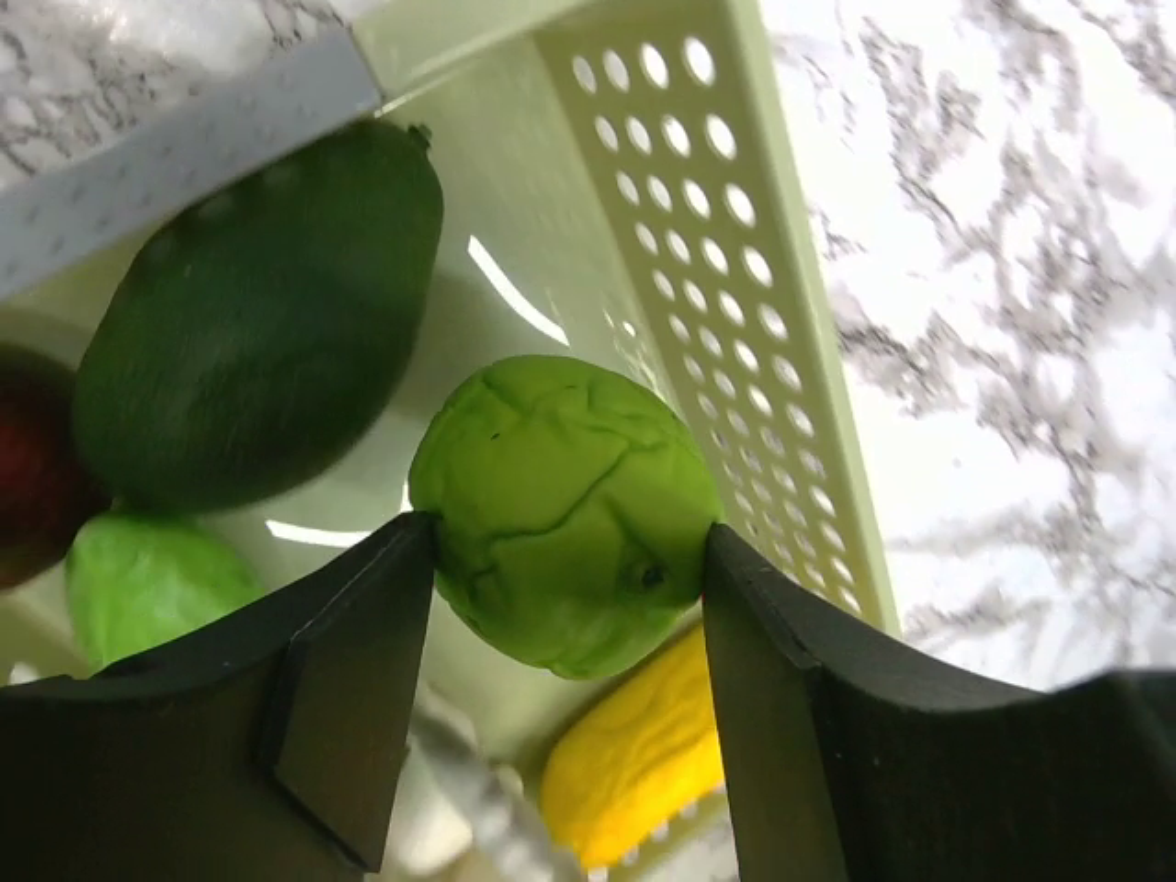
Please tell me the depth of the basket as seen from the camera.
19.9 cm.
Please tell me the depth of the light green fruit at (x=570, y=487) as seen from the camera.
12.6 cm.
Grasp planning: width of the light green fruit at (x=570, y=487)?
6.2 cm.
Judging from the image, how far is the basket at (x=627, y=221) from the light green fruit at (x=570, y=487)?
10.2 cm.
